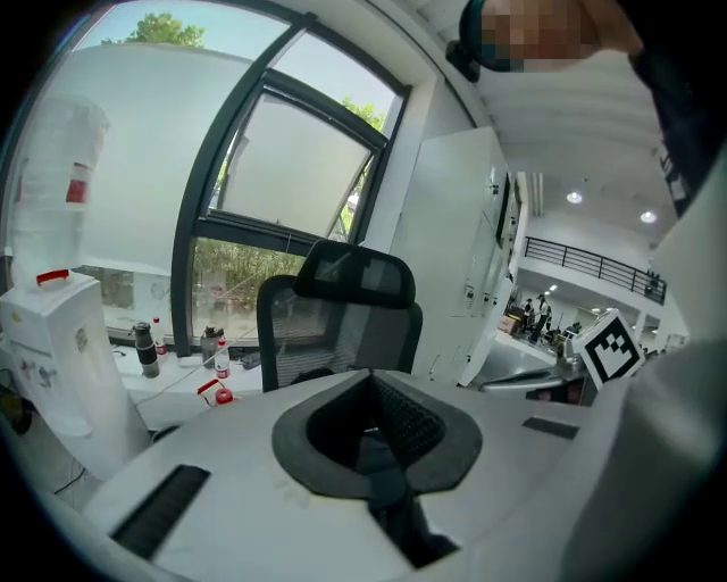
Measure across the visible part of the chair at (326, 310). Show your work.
Real size ≈ 45.8 cm
Edge pixels: (257, 321), (414, 298)
Size in pixels = √((414 - 257)² + (321 - 298)²) = 159 px
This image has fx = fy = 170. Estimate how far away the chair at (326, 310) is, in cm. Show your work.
Distance = focal length × real size / size in pixels = 170 × 45.8 / 159 = 49.0 cm
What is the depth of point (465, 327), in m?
0.818
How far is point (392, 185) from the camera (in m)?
0.947
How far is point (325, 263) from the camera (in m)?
0.437
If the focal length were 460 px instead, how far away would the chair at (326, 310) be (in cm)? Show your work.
Distance = focal length × real size / size in pixels = 460 × 45.8 / 159 = 132.5 cm
